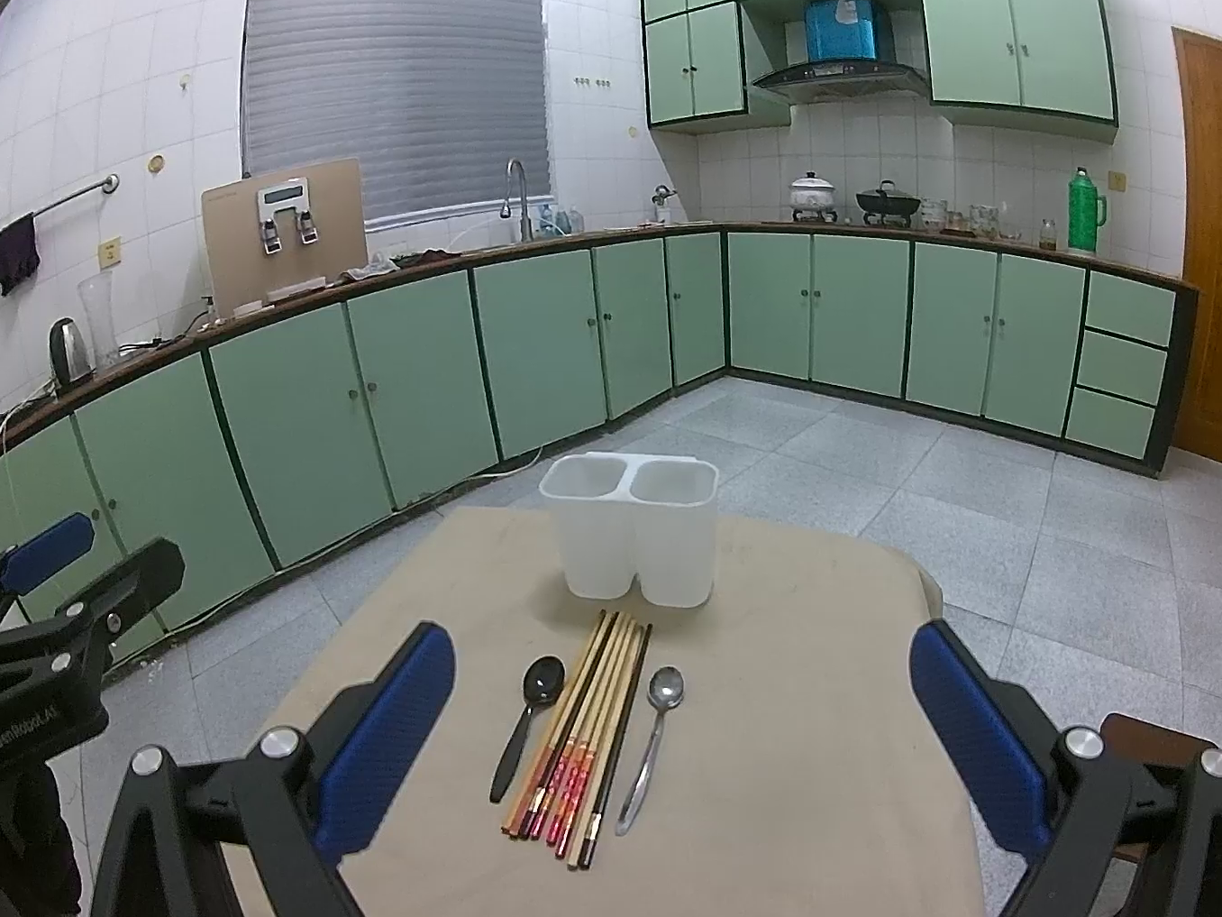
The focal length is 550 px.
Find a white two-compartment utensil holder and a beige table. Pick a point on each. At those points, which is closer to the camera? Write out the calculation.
White two-compartment utensil holder: pixel (633, 529), depth ≈ 47.4 cm
Beige table: pixel (772, 831), depth ≈ 30.0 cm
Comparison: 30.0 < 47.4
Closer: beige table
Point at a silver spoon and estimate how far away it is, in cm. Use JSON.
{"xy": [651, 746], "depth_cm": 36.9}
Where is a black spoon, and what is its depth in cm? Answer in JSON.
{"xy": [526, 723], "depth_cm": 38.5}
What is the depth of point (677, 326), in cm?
241.3
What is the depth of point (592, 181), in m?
2.45
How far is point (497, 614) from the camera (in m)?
0.51
